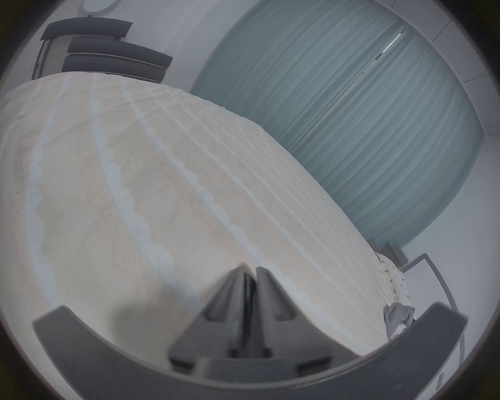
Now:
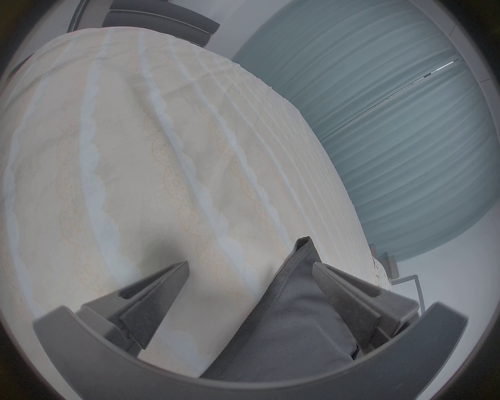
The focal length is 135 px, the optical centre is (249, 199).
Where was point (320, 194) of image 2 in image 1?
[293, 213]
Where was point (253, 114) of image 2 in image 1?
[178, 135]
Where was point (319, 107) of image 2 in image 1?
[282, 118]
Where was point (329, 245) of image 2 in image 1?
[316, 283]
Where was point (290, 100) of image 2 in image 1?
[252, 118]
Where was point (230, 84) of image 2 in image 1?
[156, 108]
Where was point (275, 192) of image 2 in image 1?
[191, 244]
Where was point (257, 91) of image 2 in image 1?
[200, 111]
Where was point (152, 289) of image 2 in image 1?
on the gripper
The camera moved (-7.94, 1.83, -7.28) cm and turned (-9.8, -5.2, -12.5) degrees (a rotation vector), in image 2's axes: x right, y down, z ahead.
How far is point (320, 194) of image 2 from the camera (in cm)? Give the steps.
In image 1: (293, 213)
Lens distortion: too large to triangulate
Estimated depth ≈ 33.7 cm
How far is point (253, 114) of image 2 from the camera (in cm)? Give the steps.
In image 1: (178, 135)
Lens distortion: too large to triangulate
Estimated depth ≈ 25.5 cm
